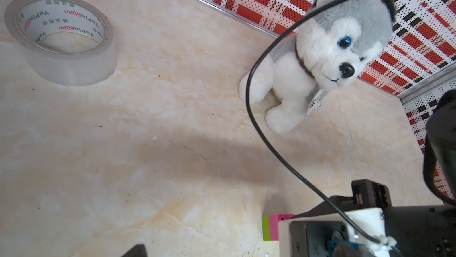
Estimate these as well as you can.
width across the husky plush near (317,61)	10 cm.
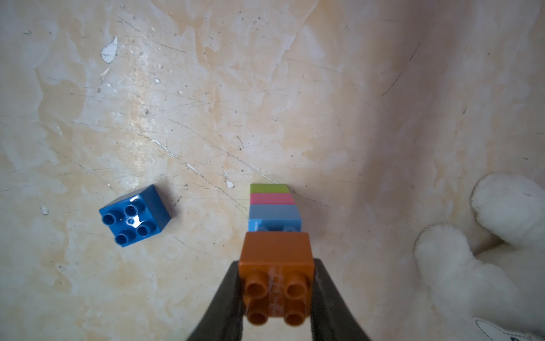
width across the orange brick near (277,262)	3 cm.
